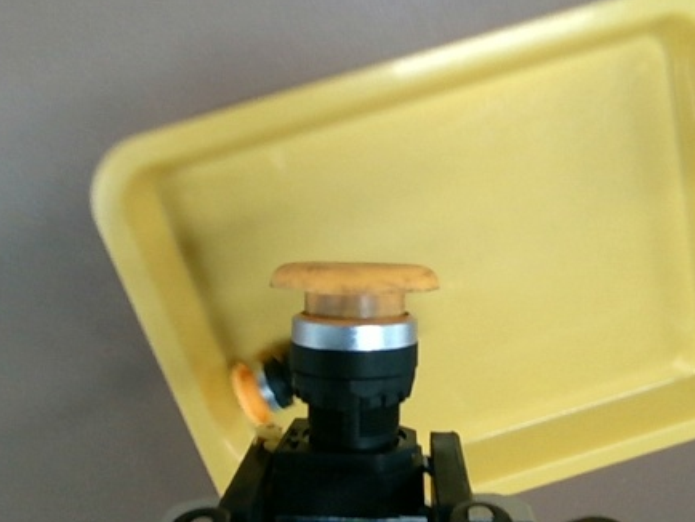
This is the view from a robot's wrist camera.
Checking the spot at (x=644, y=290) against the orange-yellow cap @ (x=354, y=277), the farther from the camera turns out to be the spot at (x=644, y=290).
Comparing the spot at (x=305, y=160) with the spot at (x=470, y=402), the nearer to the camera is the spot at (x=305, y=160).
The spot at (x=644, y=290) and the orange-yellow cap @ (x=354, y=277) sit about 28.0 cm from each other.
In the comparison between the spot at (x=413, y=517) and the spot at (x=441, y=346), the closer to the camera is the spot at (x=413, y=517).
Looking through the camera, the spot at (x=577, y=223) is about 34.7 cm away.
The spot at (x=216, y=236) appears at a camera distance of 34.7 cm.
